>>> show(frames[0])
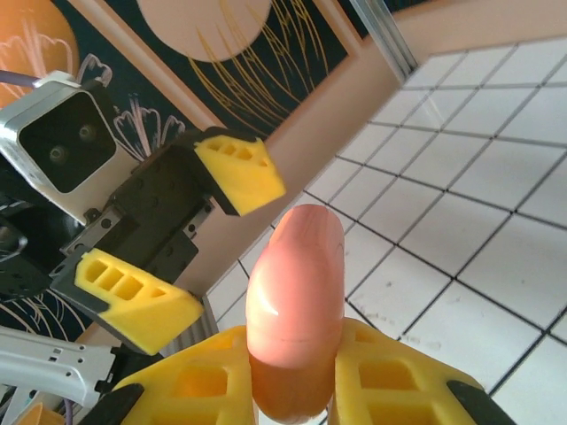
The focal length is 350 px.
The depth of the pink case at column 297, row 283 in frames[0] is 0.070 m.
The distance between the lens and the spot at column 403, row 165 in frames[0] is 0.573 m.
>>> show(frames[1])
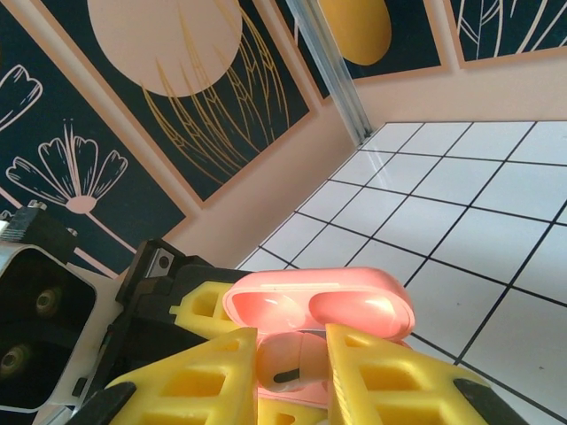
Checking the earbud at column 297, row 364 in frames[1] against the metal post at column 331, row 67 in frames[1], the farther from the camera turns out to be the metal post.
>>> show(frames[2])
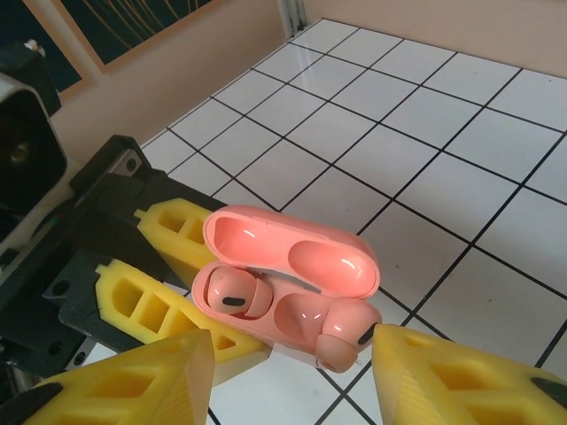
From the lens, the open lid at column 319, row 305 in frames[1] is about 0.103 m away.
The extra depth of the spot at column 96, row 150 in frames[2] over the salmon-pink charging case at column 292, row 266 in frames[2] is 0.515 m.
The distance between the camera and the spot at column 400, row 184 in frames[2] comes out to 0.430 m.
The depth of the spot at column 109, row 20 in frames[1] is 0.539 m.
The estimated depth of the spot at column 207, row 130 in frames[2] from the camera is 0.589 m.
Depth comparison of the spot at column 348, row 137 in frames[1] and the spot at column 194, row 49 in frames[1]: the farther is the spot at column 348, row 137 in frames[1].
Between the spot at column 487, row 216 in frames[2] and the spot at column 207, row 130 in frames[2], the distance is 0.433 m.
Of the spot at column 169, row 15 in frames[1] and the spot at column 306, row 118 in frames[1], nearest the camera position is the spot at column 169, row 15 in frames[1].
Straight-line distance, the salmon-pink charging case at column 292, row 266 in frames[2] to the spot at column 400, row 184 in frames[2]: 0.351 m.
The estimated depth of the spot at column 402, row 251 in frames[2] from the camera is 0.378 m.
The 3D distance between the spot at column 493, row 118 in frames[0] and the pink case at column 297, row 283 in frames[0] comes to 0.548 m.
